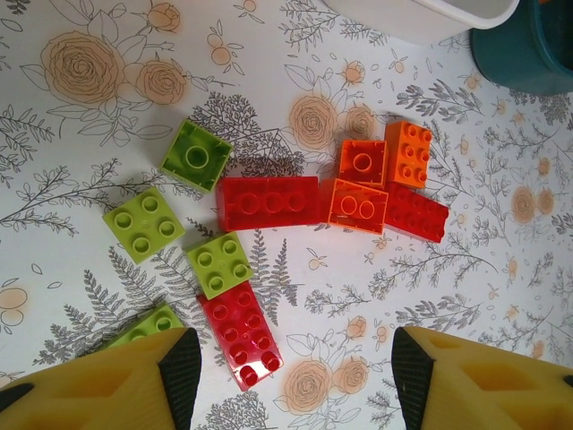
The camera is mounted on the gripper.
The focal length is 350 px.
Before the grasp: does the lime brick at pixel <144, 223> fit within a 70 mm grip aperture? Format: JSON
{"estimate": true}

What depth does the camera see the lime brick at pixel <144, 223> at in mm? Format: JSON
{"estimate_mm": 189}

